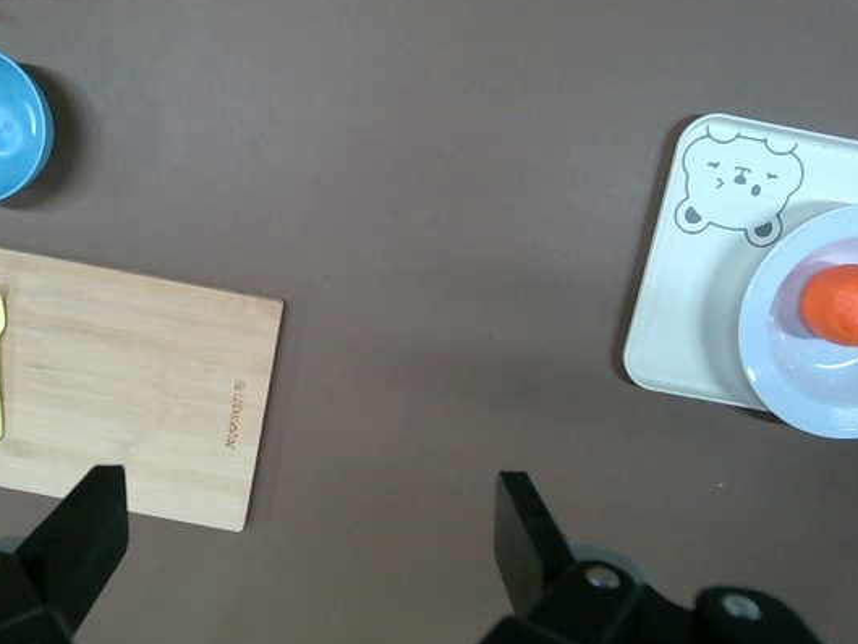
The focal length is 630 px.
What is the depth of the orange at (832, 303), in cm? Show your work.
True span ≈ 6.7 cm
Opposite edges: (832, 267), (832, 342)
Span in pixels = 342 - 267 = 75 px
Distance = focal length · true span / span in pixels = 630 · 6.7 / 75 = 56.3 cm
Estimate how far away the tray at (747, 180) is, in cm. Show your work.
True span ≈ 26.6 cm
Opposite edges: (711, 400), (782, 126)
Span in pixels = √((782 - 711)² + (400 - 126)²) = 283 px
Distance = focal length · true span / span in pixels = 630 · 26.6 / 283 = 59.2 cm
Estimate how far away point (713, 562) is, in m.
0.630
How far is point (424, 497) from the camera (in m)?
0.626
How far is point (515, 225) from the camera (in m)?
0.591
